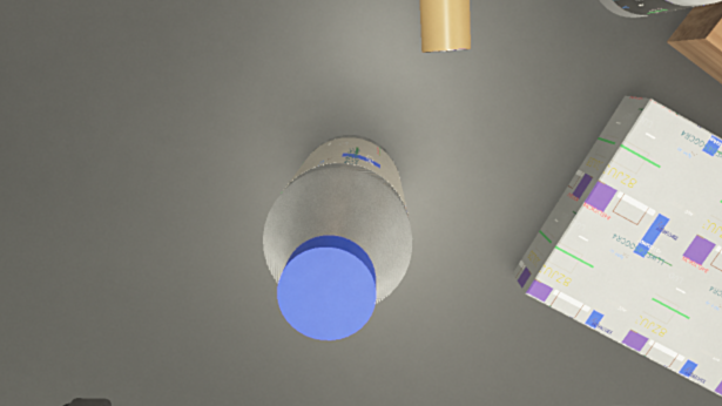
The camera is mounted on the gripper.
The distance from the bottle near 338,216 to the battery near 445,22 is 14.7 centimeters.
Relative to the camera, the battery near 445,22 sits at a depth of 29.9 centimeters.
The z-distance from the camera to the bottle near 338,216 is 20.1 centimeters.
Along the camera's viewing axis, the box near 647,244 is 31.5 centimeters out.
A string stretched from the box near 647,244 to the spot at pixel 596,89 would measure 9.0 centimeters.
